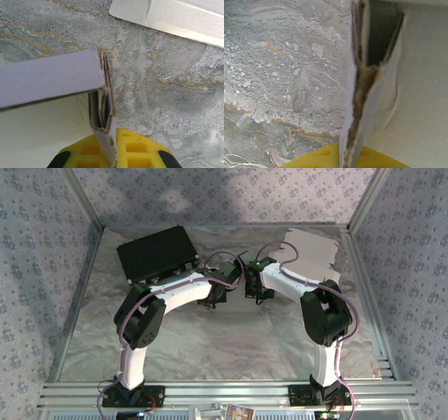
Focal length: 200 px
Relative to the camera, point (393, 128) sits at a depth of 4.9 inches.
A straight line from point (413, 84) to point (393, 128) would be 1.2 inches long.
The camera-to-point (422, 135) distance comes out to 4.8 inches.
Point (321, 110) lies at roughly 5.3 inches from the camera.
